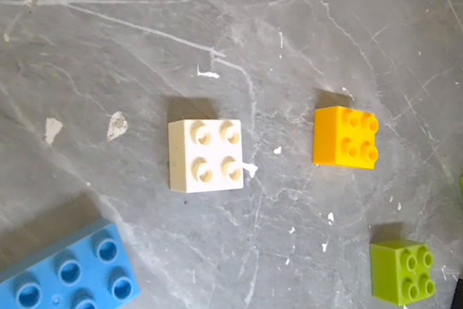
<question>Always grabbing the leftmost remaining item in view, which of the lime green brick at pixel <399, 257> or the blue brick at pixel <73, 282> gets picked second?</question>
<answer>The lime green brick</answer>
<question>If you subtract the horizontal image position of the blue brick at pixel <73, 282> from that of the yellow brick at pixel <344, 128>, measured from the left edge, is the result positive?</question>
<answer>Yes</answer>
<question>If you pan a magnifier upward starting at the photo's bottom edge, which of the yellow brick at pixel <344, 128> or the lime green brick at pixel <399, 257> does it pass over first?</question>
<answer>The lime green brick</answer>
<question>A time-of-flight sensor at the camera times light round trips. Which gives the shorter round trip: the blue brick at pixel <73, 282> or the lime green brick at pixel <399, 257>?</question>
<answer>The blue brick</answer>
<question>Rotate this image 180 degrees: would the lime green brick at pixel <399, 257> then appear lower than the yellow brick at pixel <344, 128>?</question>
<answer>No</answer>
